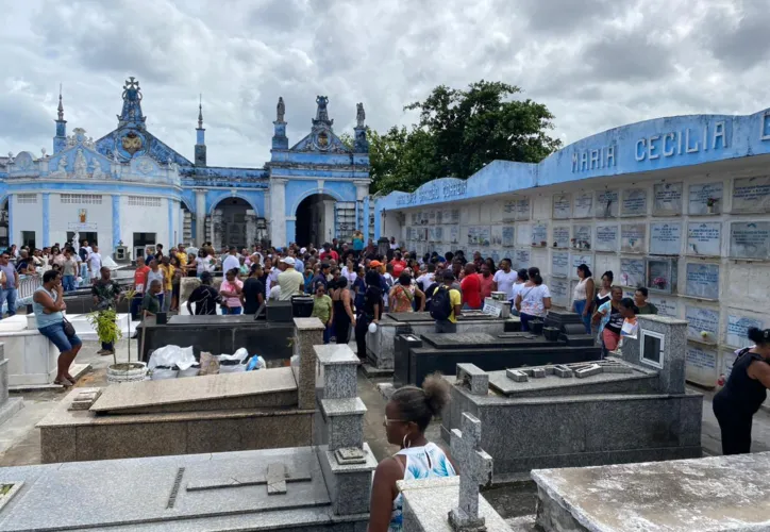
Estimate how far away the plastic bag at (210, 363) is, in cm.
726.2
